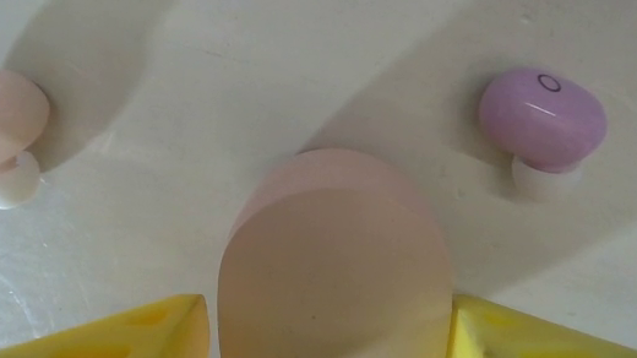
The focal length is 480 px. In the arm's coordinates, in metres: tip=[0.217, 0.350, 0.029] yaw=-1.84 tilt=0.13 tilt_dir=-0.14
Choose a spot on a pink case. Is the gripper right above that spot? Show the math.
Pink case: at (332, 258)
Where the gripper would land: (324, 319)
Gap right in the image: about 0.001 m
Gap up in the image: about 0.020 m
Image right, in the arm's axes = (cos(yaw), sin(yaw)) = (cos(-1.84), sin(-1.84)) = (-0.266, -0.964)
Image up, in the arm's axes = (-sin(yaw), cos(yaw)) = (0.964, -0.266)
Move = gap right * image right + gap up * image up = 0.001 * (-0.266, -0.964) + 0.020 * (0.964, -0.266) = (0.019, -0.006) m
New position = tip + move = (0.217, 0.350) + (0.019, -0.006) = (0.236, 0.344) m
Distance to move = sqrt(0.019^2 + (-0.006)^2) = 0.01992 m
Lined up (within 0.02 m)? 0.01992 < 0.02, so yes
